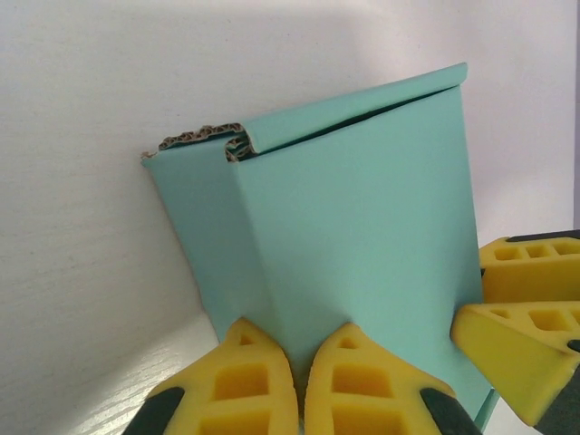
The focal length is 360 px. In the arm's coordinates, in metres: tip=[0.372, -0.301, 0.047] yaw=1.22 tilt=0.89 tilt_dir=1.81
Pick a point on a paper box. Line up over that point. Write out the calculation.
Paper box: at (362, 236)
Going straight down, the gripper lands at: (227, 324)
Offset right in the picture ≈ 0.008 m
Offset up in the picture ≈ 0.030 m
Picture right, in the arm's axes = (cos(yaw), sin(yaw)) = (cos(1.22), sin(1.22)) = (0.344, 0.939)
Picture up, in the arm's axes = (-sin(yaw), cos(yaw)) = (-0.939, 0.344)
Move = offset right × picture right + offset up × picture up = 0.008 × (0.344, 0.939) + 0.030 × (-0.939, 0.344) = (-0.025, 0.018) m
New position = tip + move = (0.372, -0.301) + (-0.025, 0.018) = (0.347, -0.283) m
Distance to move = √((-0.025)² + 0.018²) = 0.031 m
Lined up already (within 0.02 m)? 0.031 ≥ 0.02, so no
